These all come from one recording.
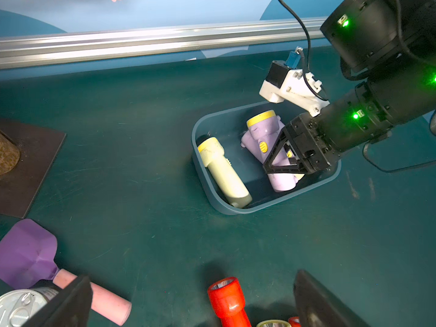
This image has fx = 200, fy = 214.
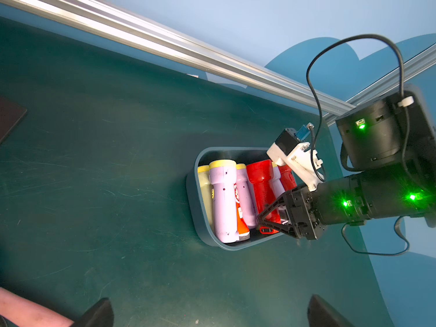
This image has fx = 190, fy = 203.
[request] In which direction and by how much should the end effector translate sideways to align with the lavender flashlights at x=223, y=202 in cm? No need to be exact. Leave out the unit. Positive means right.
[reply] +2
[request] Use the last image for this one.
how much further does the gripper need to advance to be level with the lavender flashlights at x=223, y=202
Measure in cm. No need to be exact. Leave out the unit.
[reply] 19
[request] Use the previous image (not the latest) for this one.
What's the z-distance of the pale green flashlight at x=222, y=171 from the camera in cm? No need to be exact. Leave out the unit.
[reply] 33
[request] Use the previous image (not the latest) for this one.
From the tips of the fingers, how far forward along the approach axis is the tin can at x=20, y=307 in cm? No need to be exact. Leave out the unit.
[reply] 6
